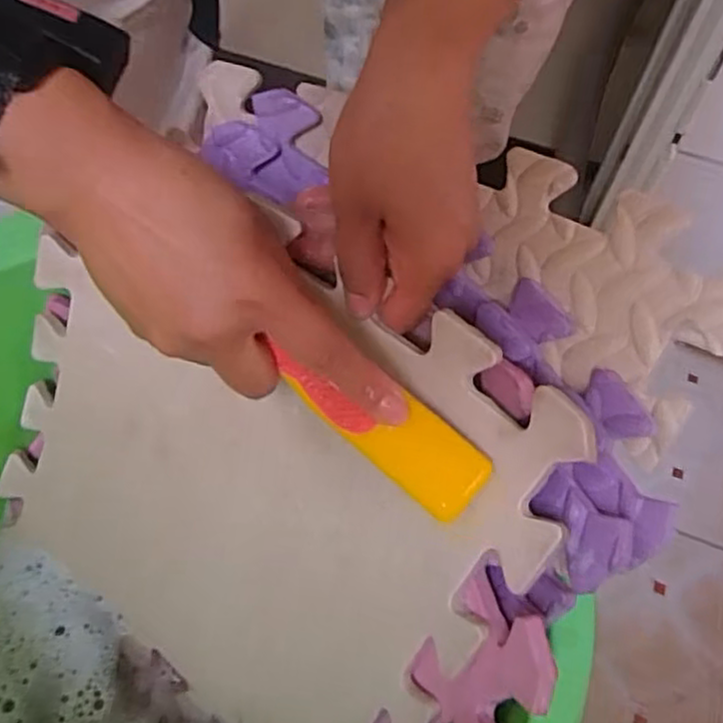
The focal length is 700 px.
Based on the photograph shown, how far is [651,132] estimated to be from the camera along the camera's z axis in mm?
537

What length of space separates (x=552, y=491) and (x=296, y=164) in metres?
0.205

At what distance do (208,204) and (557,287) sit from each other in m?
0.162

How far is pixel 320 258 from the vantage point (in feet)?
1.090

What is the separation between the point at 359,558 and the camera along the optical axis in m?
0.341

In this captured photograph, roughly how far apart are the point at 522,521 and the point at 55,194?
0.727 ft

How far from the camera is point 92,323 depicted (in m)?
0.383

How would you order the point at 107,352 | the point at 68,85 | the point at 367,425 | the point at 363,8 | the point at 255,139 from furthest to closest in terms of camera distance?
the point at 363,8, the point at 107,352, the point at 255,139, the point at 367,425, the point at 68,85

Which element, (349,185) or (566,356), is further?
(566,356)

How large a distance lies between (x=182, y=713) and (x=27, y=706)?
0.091 metres

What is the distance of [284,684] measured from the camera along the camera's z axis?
1.244 feet

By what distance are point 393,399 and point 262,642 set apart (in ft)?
0.607

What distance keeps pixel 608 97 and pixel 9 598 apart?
0.707 m

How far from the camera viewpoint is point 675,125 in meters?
0.522

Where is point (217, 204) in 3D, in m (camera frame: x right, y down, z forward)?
(-0.056, -0.061, 0.270)

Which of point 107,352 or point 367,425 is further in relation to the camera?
point 107,352

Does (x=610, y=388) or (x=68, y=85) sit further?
(x=610, y=388)

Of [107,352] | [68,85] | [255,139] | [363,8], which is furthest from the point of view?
[363,8]

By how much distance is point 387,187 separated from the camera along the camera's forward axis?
0.266 metres

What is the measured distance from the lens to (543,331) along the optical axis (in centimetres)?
32.0

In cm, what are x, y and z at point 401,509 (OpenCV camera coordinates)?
(1.8, 6.8, 31.9)

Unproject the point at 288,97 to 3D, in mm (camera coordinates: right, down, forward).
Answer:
(-37, -134, 354)

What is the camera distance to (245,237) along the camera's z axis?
26.8cm
